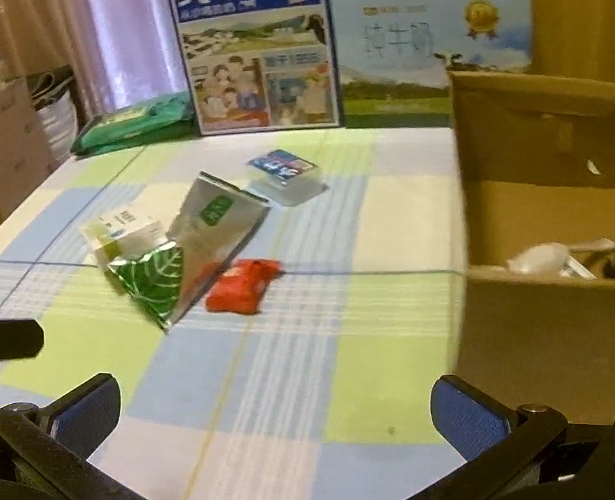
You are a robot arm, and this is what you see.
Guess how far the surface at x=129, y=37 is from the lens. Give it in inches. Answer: 60.5 in
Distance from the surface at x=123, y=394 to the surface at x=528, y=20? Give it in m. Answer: 0.635 m
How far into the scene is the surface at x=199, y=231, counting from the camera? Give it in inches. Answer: 17.0 in
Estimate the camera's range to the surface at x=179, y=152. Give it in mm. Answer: 687 mm
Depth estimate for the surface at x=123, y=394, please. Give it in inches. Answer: 13.1 in
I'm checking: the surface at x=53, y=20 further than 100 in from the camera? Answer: No
